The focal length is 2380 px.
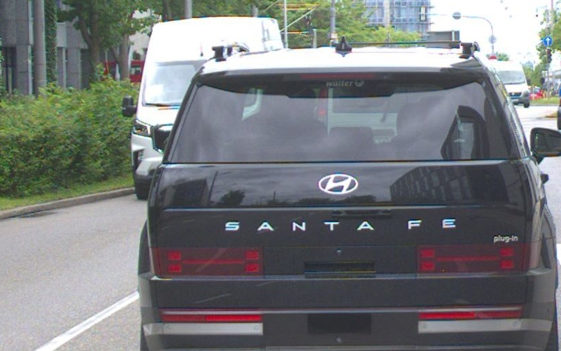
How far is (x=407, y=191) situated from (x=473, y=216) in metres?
0.31

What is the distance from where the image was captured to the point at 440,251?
9597mm

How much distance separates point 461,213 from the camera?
378 inches

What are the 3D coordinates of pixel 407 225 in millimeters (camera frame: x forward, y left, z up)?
(9572, -511, -199)

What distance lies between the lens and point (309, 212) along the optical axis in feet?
31.6

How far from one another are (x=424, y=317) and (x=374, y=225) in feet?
1.40

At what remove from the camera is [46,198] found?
33.7 meters

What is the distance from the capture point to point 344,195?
9.55 m

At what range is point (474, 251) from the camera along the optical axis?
9608 mm

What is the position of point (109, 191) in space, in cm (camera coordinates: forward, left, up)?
(3670, 261, -24)

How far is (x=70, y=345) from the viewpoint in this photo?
1516 centimetres

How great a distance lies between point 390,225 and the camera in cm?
959

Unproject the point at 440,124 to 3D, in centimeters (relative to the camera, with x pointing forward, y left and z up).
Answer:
(970, -65, 21)

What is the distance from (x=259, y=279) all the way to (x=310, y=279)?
0.21 metres

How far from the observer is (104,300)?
60.7 ft
